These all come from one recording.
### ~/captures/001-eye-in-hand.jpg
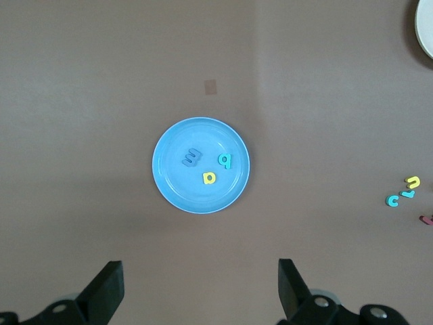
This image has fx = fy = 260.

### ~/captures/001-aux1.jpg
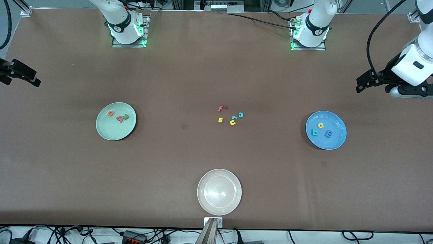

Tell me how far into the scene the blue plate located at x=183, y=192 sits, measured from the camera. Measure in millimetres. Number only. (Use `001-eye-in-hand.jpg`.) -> 555
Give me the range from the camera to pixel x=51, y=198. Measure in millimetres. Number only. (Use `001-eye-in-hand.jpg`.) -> 566
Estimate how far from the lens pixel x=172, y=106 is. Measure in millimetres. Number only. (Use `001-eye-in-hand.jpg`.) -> 541
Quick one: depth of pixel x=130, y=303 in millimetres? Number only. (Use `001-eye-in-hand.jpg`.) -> 595
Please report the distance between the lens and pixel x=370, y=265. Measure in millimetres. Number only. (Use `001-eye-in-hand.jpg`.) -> 582
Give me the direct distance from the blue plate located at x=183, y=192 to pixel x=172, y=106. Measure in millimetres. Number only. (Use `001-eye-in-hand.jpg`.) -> 180
